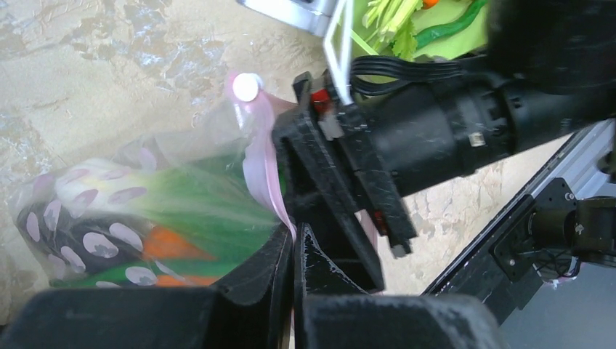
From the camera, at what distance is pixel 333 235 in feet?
0.524

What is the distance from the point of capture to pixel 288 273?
0.088 meters

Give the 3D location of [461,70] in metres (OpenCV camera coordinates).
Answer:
(0.067, -0.047, 0.140)

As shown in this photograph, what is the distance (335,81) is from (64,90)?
351 mm

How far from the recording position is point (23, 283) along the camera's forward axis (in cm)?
31.5

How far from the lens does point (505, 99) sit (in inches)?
5.17

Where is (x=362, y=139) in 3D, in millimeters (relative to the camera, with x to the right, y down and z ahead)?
(21, -15, 131)

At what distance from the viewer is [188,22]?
0.382m

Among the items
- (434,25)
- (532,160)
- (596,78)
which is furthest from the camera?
(532,160)

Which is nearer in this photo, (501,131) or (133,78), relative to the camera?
(501,131)

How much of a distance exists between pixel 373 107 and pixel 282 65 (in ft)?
0.964

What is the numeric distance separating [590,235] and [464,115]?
0.411 metres

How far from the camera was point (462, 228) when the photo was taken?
48.2 centimetres

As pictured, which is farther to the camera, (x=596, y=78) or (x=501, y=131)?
(x=501, y=131)

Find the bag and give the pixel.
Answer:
(138, 182)

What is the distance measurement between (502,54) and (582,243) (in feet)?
1.408

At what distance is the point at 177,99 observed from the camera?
37.2 cm

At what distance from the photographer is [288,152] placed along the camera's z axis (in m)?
0.133

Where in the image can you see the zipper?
[255, 167]
